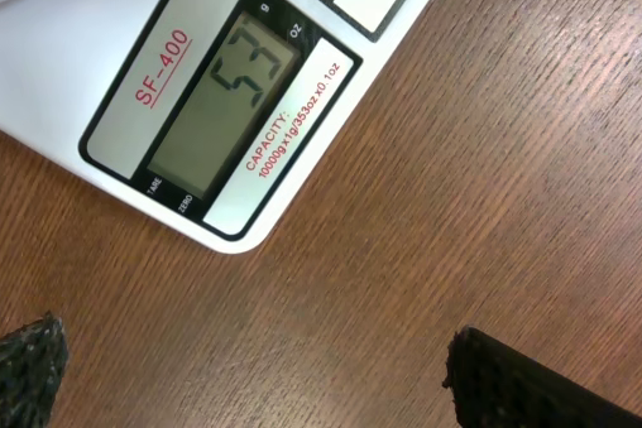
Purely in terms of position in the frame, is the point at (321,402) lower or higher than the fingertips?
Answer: lower
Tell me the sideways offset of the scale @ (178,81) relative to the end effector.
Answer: left 2.3 cm
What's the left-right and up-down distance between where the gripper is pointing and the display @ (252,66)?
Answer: left 0.3 cm / up 5.6 cm
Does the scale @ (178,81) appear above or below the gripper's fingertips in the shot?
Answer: above
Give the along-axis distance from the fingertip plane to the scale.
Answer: 4.7 cm
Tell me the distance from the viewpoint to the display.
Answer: 11.7 cm
